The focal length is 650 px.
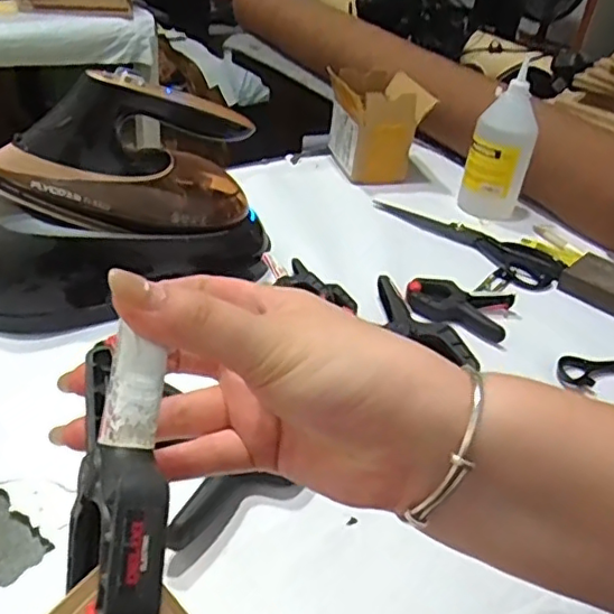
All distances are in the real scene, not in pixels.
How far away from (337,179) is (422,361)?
70.3 centimetres

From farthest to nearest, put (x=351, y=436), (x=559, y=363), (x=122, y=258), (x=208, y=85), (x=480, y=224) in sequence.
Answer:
(x=208, y=85) → (x=480, y=224) → (x=122, y=258) → (x=559, y=363) → (x=351, y=436)

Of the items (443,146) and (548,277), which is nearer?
(548,277)

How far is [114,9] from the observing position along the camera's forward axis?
1.607 m

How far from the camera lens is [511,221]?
2.843 ft

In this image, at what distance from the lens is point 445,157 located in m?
0.995

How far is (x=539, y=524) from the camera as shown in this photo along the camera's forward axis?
0.252 m

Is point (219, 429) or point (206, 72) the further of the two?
point (206, 72)

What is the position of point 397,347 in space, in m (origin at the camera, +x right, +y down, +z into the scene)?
(0.035, 0.016, 0.252)

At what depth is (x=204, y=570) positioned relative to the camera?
413 mm

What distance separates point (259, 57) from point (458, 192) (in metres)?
0.689

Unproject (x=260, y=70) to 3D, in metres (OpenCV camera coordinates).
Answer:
(-0.103, -0.523, 1.435)

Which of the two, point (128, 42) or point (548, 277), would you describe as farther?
point (128, 42)

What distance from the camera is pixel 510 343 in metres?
0.638

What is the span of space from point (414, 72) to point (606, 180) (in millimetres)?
356

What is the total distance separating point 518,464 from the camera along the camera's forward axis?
0.242m

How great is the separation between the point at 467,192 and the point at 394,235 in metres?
0.148

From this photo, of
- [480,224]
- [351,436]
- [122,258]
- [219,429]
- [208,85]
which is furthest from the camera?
[208,85]

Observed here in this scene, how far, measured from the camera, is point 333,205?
85.8 cm

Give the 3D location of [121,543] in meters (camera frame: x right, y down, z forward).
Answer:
(-0.056, 0.072, 0.197)

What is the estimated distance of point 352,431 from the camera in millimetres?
236

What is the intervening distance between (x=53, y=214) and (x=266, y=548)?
343 mm

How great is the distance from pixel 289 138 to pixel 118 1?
1.789 ft
